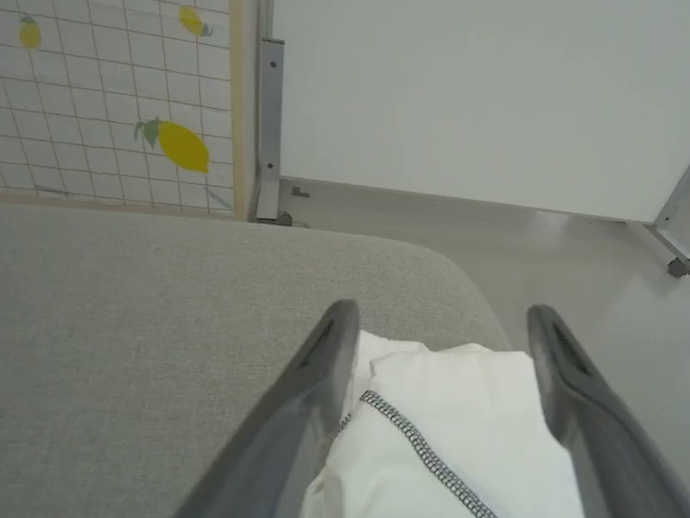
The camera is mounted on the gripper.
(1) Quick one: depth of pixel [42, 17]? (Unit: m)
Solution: 0.675m
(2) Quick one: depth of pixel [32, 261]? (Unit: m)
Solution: 0.307m
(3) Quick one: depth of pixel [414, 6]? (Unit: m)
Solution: 0.809m
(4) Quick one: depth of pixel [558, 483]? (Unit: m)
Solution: 0.188m
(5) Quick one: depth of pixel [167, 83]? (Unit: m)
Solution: 0.729m
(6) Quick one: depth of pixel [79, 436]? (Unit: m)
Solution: 0.219m
